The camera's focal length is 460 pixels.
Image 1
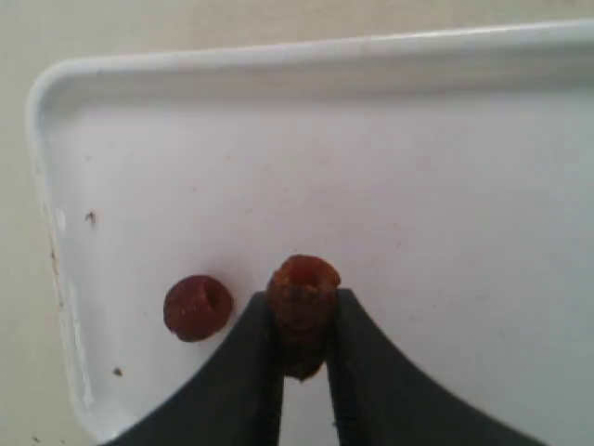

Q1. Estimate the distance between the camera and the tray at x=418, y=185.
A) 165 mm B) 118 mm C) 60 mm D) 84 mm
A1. A)

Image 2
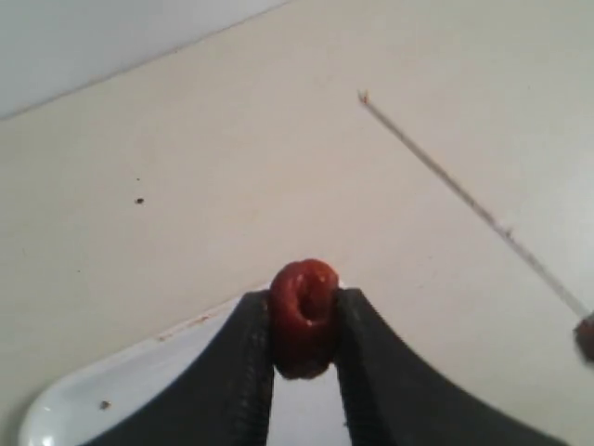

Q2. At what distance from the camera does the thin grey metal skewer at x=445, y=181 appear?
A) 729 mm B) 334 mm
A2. B)

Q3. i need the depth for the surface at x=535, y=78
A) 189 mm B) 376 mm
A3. B)

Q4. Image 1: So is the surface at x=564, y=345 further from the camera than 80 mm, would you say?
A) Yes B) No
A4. A)

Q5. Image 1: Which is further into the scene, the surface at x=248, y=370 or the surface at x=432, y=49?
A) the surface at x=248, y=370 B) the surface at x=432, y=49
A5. B)

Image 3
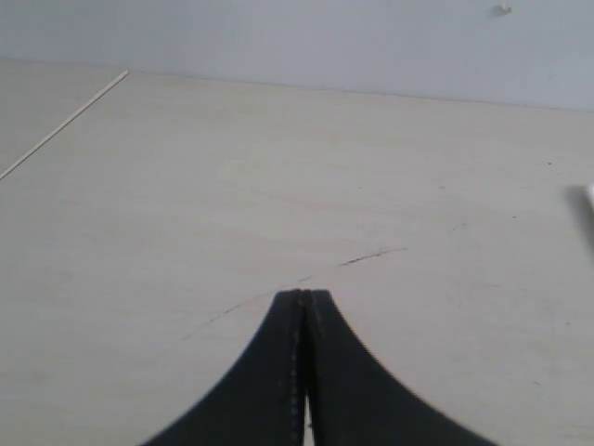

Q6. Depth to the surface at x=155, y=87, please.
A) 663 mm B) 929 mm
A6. A)

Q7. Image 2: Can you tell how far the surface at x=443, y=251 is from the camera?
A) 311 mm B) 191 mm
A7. A)

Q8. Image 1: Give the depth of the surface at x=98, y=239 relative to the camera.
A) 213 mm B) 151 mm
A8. A)

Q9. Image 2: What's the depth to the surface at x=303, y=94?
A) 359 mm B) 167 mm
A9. A)

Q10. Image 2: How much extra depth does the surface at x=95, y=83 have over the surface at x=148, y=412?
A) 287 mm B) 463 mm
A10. A)

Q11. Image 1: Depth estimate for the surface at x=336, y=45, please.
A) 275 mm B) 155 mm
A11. B)

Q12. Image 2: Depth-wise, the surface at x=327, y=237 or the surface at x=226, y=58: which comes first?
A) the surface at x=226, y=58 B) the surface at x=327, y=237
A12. B)

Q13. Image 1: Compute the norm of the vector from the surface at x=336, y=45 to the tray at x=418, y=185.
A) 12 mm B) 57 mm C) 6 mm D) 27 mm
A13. B)

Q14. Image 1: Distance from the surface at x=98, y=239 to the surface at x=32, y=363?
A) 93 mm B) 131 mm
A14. A)

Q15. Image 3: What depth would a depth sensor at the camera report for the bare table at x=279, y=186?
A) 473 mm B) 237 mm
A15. A)

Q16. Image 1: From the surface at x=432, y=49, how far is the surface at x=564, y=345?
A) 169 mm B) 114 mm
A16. B)

